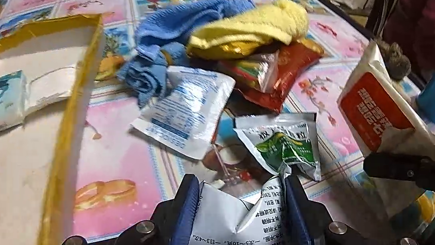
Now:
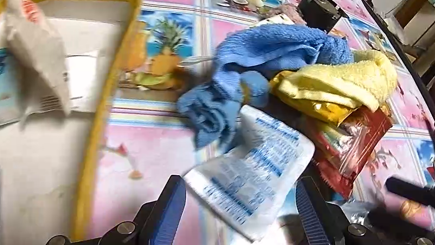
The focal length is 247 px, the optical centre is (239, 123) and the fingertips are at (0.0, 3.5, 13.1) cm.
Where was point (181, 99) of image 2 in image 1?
[118, 72]
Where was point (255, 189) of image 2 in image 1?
[184, 116]
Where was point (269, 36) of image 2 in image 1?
[173, 12]
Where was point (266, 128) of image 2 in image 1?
[187, 75]
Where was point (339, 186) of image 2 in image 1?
[268, 104]
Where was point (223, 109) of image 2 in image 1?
[151, 71]
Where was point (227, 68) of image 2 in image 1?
[148, 42]
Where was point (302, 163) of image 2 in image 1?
[224, 92]
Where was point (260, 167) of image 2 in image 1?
[183, 98]
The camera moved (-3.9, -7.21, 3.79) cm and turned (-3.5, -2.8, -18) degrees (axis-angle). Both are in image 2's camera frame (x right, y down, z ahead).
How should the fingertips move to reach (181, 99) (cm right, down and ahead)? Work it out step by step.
Same point in image 1: (118, 72)
Lens distortion: too large to triangulate
Depth ≈ 16.3 cm
Right of the camera = (x - centre x) · depth / focal length = (181 - 239) · 16.3 / 247 = -3.8 cm
Down from the camera = (y - centre y) · depth / focal length = (99 - 123) · 16.3 / 247 = -1.6 cm
From the fingertips = (right, down, depth) - fingertips = (-3.8, -1.6, 16.3) - (0.0, 3.5, 13.1) = (-3.8, -5.1, 3.2) cm
Would closing now pinch that exact spot? no
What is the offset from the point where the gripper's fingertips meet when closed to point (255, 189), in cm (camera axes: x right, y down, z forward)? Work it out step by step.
Same point in image 1: (184, 116)
Lens distortion: small
Corrected for the turn = (184, 116) rotated by (3.5, 2.8, 18) degrees = (203, 86)
Shift in y = 86 - 189 = -103 px
Pixels from centre = 86 - 123 = -37 px
Depth = (focal length · move down - pixels from centre · move ahead) / shift = (247 · (-7.21) - (-37) · 3.79) / (-103) = (-1780.87 - (-140.23)) / (-103) = -1640.64 / (-103) = 15.9 cm
Right of the camera ≈ 1.0 cm
Down from the camera ≈ 4.4 cm
From the fingertips = (right, down, depth) - fingertips = (1.0, 4.4, 15.9) - (0.0, 3.5, 13.1) = (1.0, 0.9, 2.8) cm
Would closing now pinch that exact spot? no
